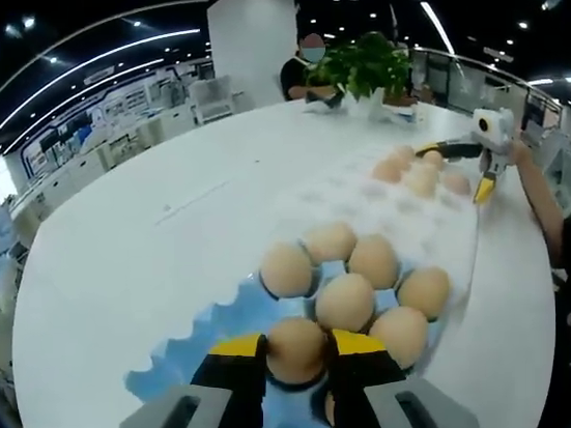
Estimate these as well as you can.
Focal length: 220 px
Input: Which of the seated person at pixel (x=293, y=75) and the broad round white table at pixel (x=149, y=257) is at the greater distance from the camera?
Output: the seated person
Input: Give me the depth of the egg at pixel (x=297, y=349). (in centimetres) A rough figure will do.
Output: 9 cm
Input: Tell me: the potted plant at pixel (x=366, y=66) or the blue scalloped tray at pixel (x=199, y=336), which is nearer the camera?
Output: the blue scalloped tray
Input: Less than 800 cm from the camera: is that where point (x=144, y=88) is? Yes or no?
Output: yes
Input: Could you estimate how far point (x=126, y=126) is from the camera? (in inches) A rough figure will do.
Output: 88 in
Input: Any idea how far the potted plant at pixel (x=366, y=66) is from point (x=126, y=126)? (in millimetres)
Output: 3019 mm
